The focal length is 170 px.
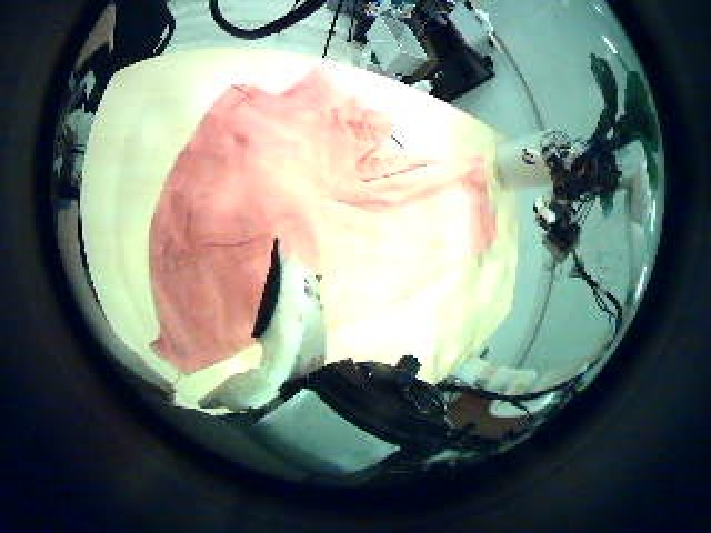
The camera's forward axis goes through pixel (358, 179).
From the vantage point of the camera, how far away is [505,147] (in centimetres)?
44.8

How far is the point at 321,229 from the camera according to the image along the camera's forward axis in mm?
165

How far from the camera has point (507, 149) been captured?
1.422ft

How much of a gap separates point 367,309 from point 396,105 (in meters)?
0.315

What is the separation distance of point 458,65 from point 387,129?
1.356 meters

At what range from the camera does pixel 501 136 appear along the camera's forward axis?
20.59 inches

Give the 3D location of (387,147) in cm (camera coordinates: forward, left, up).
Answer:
(25.8, -4.6, 5.0)

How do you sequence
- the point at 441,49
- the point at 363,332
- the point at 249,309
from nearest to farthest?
1. the point at 249,309
2. the point at 363,332
3. the point at 441,49

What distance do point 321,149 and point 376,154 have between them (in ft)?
0.318

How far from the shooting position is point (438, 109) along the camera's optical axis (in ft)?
1.123

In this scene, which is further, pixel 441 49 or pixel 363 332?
pixel 441 49

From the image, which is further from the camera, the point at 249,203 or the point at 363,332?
the point at 363,332

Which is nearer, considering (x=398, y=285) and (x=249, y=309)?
(x=249, y=309)

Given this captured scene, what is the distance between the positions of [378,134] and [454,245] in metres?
0.238

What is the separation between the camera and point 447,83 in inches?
46.15

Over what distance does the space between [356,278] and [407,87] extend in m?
0.346

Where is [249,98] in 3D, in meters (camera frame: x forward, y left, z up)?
(0.146, 0.114, 0.085)

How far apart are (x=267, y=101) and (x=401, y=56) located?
1.097m

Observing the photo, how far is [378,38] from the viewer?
95.4 centimetres

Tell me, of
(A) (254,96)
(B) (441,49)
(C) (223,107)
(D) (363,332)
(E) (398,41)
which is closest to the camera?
(C) (223,107)

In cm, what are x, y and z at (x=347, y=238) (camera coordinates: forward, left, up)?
(17.8, 1.1, -6.4)

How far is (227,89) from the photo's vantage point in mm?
132

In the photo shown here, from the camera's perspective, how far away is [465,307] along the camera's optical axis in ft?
0.939
